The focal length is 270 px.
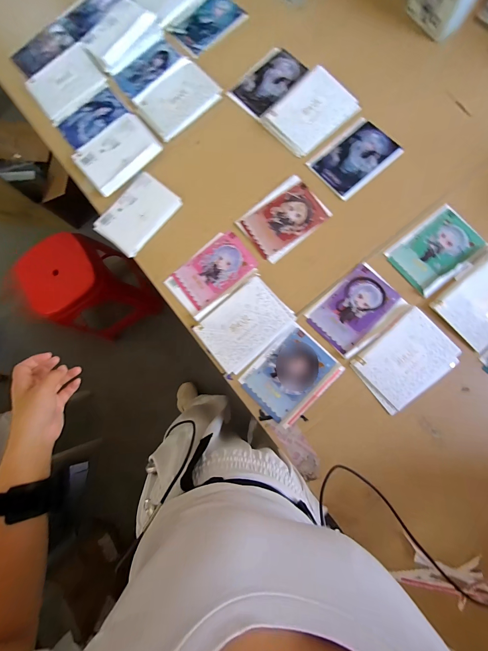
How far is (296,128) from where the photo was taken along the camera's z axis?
640 mm

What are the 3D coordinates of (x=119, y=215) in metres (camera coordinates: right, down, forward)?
(-0.297, -0.263, 0.652)

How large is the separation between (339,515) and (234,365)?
0.35 metres

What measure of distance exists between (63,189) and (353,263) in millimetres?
1253

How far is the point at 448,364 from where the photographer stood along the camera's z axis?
21.70 inches

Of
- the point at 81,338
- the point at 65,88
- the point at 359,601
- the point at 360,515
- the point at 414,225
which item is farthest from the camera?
the point at 81,338

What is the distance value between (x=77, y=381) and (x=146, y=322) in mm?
1067

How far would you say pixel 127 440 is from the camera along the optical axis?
4.583 ft

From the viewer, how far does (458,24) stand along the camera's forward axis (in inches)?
24.87

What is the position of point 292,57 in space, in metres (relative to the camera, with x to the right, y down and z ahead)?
(0.120, -0.668, 0.680)

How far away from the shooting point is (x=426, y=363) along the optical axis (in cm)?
54.8

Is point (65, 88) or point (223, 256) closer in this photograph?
point (223, 256)

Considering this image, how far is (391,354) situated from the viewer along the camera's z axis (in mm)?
554

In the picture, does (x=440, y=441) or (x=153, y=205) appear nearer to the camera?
(x=440, y=441)

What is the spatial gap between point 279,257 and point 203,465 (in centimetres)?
43.7

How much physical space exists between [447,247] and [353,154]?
0.29m

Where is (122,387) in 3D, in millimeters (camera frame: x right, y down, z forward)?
(-631, 323, 1412)

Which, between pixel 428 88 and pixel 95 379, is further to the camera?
pixel 95 379

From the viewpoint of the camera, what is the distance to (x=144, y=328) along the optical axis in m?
1.45

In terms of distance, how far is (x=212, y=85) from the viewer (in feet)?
2.22

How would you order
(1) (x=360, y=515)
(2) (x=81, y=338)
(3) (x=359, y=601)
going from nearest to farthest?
(3) (x=359, y=601)
(1) (x=360, y=515)
(2) (x=81, y=338)

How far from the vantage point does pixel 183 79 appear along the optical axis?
2.243 ft

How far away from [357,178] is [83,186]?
66.4cm
